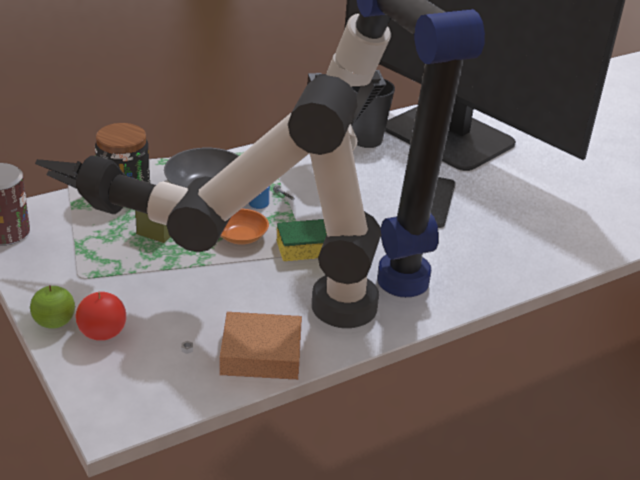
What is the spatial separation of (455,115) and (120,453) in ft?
3.185

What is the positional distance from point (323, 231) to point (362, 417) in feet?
3.181

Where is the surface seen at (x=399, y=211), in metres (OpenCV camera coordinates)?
(0.115, -0.041, 1.432)

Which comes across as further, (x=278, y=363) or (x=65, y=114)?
(x=65, y=114)

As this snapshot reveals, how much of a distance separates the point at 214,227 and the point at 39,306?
0.267 metres

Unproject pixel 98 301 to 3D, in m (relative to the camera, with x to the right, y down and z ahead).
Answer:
(-0.302, 0.084, 1.346)

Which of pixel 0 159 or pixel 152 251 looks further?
pixel 0 159

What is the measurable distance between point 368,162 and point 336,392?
84.9cm

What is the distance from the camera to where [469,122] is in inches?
74.15

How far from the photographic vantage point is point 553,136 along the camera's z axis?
1721 millimetres

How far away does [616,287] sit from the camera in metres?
2.896

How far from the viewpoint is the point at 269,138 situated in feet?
4.254

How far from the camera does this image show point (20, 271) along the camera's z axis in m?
1.490

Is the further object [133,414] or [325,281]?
[325,281]

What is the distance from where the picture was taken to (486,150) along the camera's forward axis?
1.849 meters

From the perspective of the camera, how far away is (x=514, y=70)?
1727mm

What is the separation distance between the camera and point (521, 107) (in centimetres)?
174.7
